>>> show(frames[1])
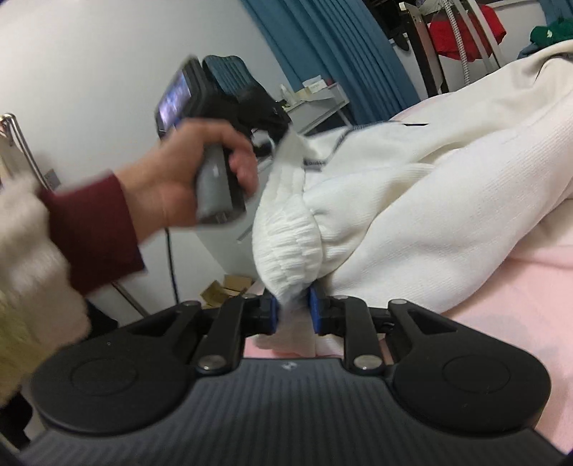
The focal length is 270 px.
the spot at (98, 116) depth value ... 1.2 metres
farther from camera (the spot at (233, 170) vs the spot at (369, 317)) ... The spot at (233, 170)
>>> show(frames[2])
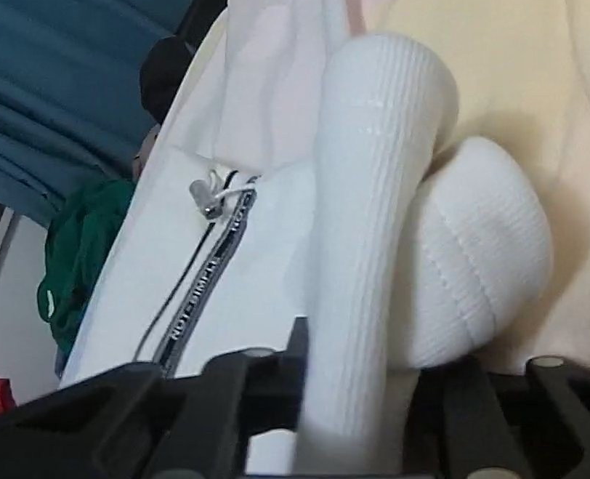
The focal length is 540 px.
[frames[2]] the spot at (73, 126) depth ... 1.5 metres
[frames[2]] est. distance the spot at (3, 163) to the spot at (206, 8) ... 0.7 metres
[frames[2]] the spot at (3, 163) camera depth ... 1.4 metres
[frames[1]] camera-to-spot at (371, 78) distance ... 1.6 metres
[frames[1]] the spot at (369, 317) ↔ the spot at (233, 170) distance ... 0.2 metres
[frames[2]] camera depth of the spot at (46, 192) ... 1.4 metres
